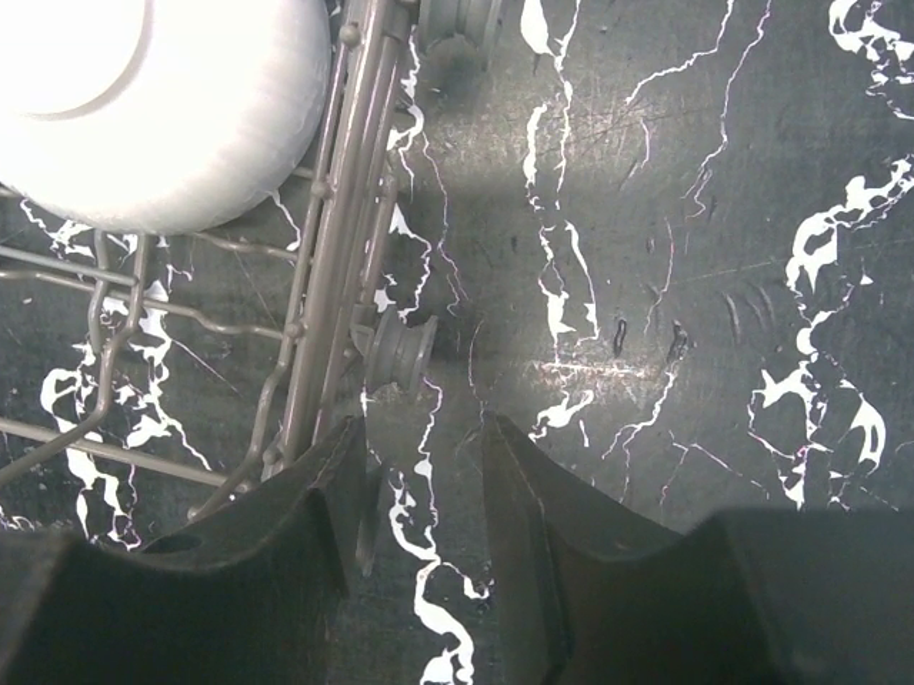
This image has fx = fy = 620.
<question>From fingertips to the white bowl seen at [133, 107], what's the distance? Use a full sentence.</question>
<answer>The gap from the gripper tips to the white bowl is around 11.1 centimetres.</answer>
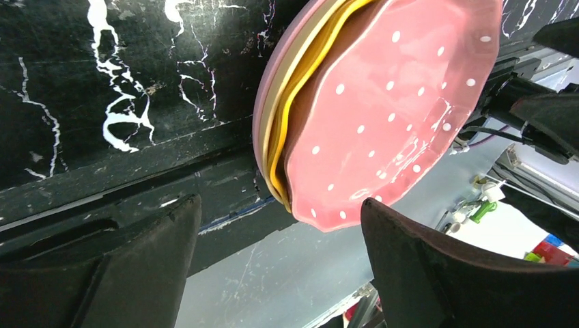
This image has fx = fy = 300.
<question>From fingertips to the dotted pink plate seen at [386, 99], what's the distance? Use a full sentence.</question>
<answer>The gap from the gripper tips to the dotted pink plate seen at [386, 99] is around 11.4 centimetres.</answer>
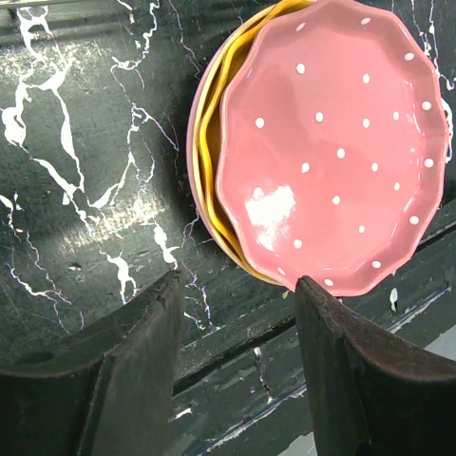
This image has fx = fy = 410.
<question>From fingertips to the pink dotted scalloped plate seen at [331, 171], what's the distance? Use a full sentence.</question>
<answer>The gap from the gripper tips to the pink dotted scalloped plate is around 16.2 centimetres.</answer>
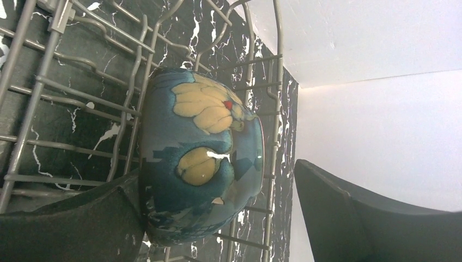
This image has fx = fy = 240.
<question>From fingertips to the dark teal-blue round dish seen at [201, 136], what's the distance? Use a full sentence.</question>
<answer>The gap from the gripper tips to the dark teal-blue round dish is around 5.3 centimetres.</answer>
